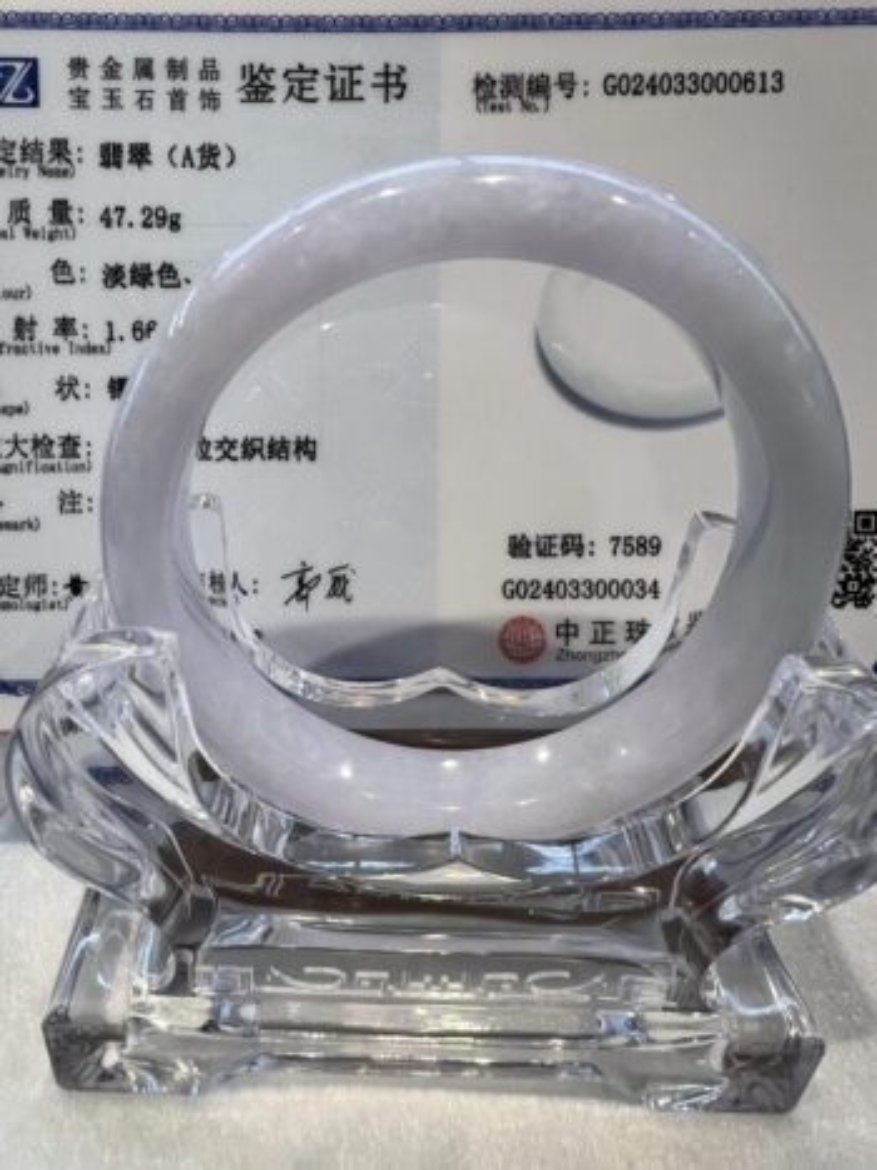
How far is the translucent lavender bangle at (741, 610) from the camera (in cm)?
7.8
